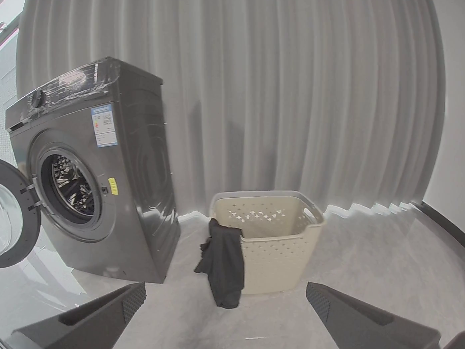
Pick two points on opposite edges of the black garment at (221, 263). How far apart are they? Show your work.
Real size: about 13.6 cm
Edges: (201, 258), (244, 269)
Size in the image = sqrt((244 - 201)^2 + (269 - 258)^2) = 44 px
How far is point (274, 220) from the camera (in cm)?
75.5
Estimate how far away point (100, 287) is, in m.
0.65
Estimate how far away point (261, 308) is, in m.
0.59
